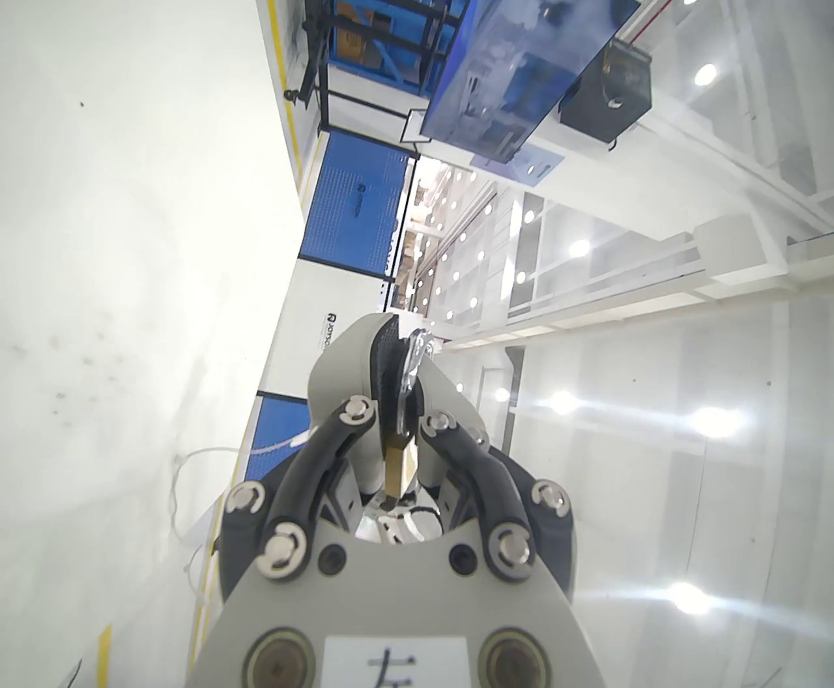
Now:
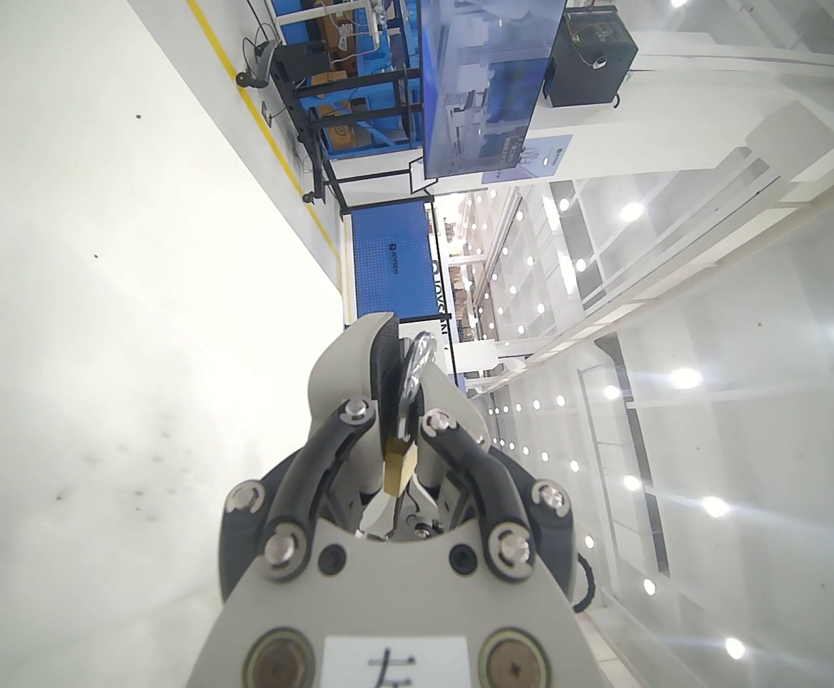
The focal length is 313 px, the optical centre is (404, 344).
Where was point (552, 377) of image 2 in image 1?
[460, 366]
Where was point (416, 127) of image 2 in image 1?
[431, 76]
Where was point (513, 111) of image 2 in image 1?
[526, 110]
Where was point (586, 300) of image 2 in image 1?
[513, 310]
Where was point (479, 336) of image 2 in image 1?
[410, 307]
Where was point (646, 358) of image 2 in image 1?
[540, 375]
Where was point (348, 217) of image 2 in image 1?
[325, 135]
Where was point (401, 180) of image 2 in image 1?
[395, 122]
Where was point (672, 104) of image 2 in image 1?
[653, 170]
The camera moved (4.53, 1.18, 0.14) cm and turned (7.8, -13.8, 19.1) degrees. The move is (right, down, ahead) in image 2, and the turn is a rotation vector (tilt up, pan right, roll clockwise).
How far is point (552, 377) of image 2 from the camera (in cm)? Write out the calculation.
Match in image 1: (460, 366)
Lens distortion: small
Without the rotation = (460, 366) rotated by (-7.8, 13.8, -19.1) degrees = (555, 377)
Shift in x = 555 - 552 = 3 px, too small to triangulate
Depth ≈ 755.1 cm
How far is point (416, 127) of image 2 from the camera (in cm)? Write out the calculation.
Match in image 1: (431, 76)
Lens distortion: too large to triangulate
Depth ≈ 247.7 cm
